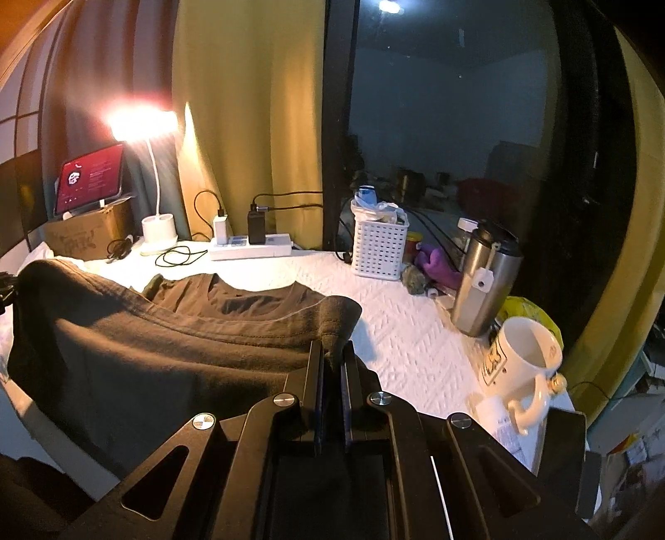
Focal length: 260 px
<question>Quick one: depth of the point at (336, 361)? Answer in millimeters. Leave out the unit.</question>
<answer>111</answer>
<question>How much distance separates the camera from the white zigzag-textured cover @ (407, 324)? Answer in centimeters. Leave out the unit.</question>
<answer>38.4</answer>
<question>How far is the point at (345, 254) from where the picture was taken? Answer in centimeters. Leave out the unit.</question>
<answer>55.0</answer>
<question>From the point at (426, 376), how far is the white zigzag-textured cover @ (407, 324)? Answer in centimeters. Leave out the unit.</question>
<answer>10.2</answer>
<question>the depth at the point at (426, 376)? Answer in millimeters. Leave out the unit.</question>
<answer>298</answer>
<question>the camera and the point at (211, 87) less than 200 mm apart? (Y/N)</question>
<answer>N</answer>
